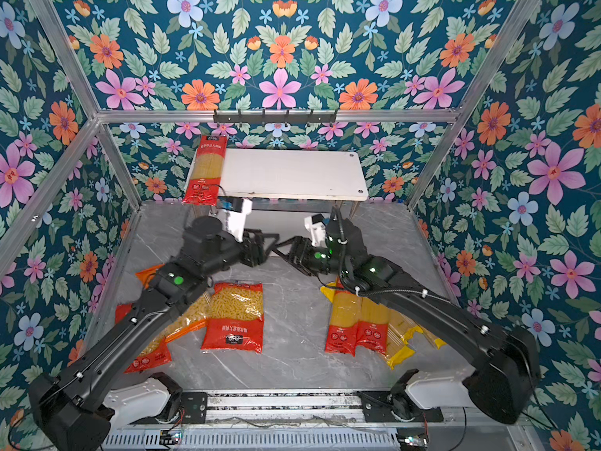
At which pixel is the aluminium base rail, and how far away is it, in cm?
(250, 406), 77.0 cm
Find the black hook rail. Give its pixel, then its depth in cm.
(239, 119), 93.8 cm
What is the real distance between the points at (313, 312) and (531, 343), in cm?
56.2
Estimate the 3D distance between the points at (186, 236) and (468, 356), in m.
0.494
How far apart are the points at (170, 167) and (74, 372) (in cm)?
85.7
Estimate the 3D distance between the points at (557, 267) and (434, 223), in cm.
47.1
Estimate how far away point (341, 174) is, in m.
0.818
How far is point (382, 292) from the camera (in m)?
0.540
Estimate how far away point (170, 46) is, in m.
0.799
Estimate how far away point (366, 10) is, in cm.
73.2
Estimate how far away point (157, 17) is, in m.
0.744
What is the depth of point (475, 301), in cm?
92.6
